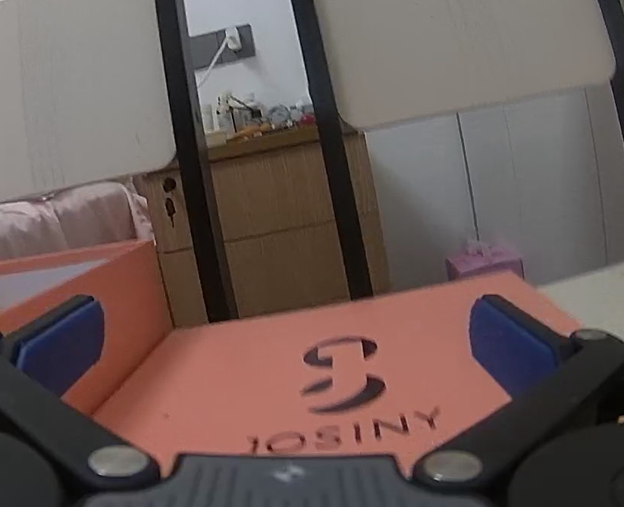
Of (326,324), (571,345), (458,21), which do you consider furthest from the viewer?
(458,21)

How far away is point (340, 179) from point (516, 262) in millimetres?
719

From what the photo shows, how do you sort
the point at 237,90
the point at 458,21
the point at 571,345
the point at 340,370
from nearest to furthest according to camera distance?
the point at 571,345
the point at 340,370
the point at 458,21
the point at 237,90

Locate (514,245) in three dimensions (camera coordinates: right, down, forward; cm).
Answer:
(42.7, -0.7, 115.0)

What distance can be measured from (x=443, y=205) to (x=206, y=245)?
0.993m

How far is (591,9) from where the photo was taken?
491mm

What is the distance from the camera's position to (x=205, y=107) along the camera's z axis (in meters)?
1.326

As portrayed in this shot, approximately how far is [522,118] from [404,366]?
29.52 inches

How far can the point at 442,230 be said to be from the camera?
1.424m

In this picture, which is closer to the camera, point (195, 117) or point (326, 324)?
point (326, 324)

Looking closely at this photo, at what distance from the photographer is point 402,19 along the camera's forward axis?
498 millimetres

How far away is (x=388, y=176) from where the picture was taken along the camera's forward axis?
1.404m

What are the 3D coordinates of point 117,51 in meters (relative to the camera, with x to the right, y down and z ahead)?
(-0.196, -0.199, 0.521)

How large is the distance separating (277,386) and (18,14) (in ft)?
1.618

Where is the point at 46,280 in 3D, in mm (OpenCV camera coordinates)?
(-260, 33, 520)

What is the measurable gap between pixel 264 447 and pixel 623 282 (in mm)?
367

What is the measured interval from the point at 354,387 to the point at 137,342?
18.9 centimetres

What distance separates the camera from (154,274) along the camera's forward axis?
1.606 ft

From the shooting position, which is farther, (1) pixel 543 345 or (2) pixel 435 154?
(2) pixel 435 154

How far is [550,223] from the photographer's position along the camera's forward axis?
91.5cm

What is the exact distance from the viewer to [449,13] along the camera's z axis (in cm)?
49.7

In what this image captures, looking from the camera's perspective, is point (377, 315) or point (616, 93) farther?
point (616, 93)

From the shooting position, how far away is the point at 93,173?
1.764 ft
